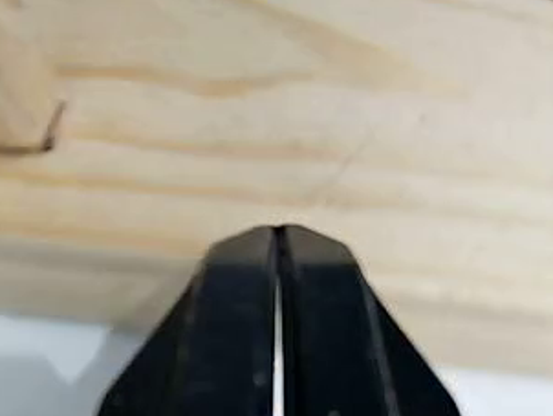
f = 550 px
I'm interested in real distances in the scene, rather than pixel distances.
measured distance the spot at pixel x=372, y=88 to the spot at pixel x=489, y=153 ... 1.2 inches
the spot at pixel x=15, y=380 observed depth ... 4.1 inches
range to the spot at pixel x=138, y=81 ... 4.8 inches
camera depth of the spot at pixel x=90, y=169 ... 4.1 inches
